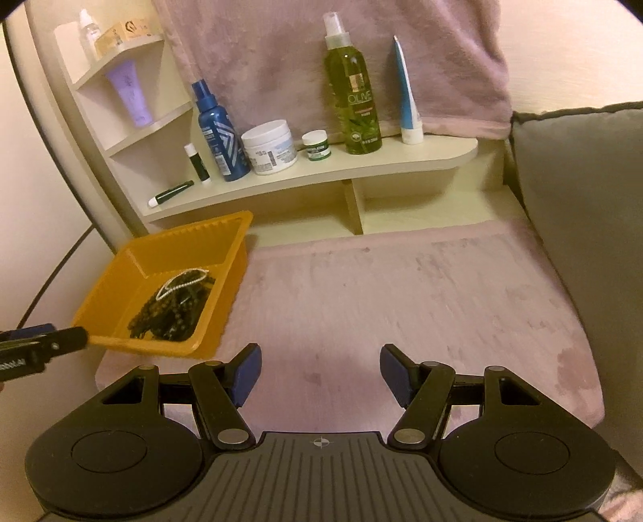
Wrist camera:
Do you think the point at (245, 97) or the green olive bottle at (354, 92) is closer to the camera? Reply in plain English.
The green olive bottle at (354, 92) is closer to the camera.
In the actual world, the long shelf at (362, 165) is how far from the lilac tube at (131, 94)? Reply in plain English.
Approximately 13.6 inches.
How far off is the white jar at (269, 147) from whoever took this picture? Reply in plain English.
About 13.8 inches from the camera.
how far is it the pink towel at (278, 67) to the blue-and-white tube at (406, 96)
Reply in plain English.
6.5 inches
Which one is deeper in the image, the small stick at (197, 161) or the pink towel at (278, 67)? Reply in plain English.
The small stick.
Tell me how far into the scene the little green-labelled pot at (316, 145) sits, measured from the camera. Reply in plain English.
14.1 inches or so.
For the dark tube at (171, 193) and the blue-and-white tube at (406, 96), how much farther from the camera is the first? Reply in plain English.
My estimate is 5.8 inches.
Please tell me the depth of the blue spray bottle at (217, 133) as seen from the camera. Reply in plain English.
Close to 13.9 inches.
